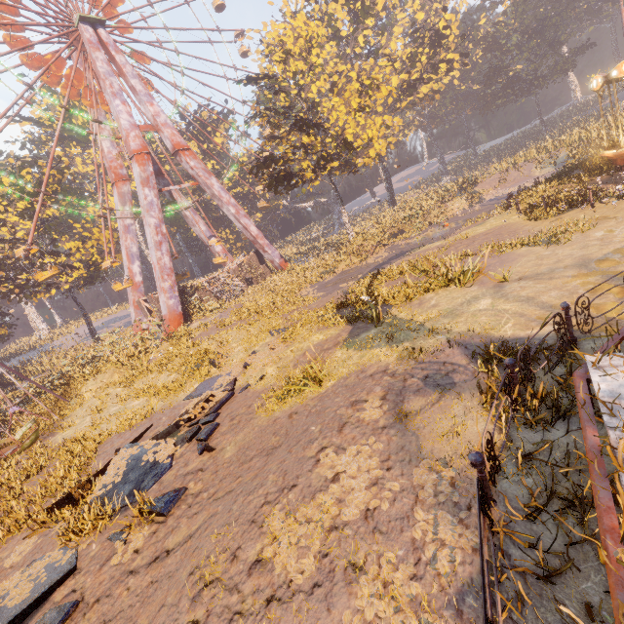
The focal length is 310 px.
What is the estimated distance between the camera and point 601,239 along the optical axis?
992cm

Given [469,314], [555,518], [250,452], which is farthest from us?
[469,314]

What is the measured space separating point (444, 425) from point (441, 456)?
66 centimetres

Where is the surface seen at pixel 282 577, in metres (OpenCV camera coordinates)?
(-0.37, 3.31, 3.89)

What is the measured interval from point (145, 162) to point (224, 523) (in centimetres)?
3073

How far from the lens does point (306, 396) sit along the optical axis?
8.45 m

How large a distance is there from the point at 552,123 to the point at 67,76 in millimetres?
69700

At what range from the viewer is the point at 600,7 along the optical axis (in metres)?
46.8

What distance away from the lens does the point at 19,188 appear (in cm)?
3003

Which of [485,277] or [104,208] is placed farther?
[104,208]

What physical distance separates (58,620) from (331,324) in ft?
32.3

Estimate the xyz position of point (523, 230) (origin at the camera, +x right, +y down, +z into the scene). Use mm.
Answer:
(9731, -3753, 14383)

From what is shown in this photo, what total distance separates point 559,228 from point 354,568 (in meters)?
13.3

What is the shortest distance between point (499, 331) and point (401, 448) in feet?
13.4

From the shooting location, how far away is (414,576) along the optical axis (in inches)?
131

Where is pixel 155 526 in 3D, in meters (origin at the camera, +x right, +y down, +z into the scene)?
(-3.08, 4.24, 6.15)

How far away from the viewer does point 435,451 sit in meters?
4.73

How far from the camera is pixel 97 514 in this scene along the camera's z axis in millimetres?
7152

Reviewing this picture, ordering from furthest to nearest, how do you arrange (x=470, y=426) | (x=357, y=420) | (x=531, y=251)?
(x=531, y=251) → (x=357, y=420) → (x=470, y=426)

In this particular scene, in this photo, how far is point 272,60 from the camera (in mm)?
24578

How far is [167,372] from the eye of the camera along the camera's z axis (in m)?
15.9

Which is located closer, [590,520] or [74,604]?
[590,520]

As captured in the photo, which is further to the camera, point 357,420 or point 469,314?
point 469,314
